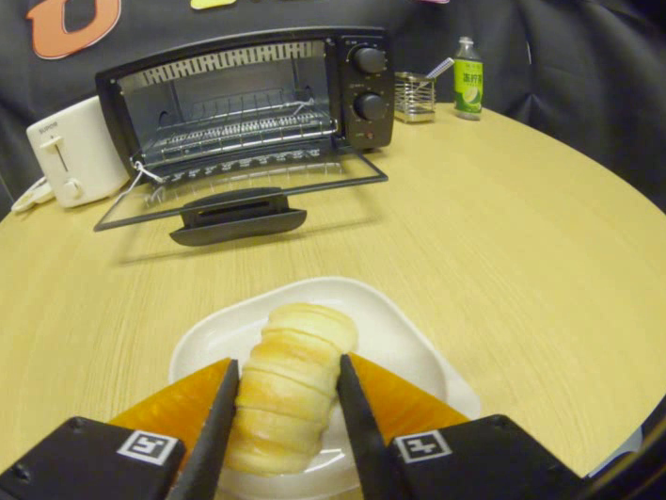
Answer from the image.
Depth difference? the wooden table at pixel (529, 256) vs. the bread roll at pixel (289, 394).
It's 9cm farther away.

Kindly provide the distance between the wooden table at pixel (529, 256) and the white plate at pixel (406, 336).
Estimated: 13cm.

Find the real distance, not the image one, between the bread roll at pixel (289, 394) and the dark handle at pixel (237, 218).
Estimated: 16cm.

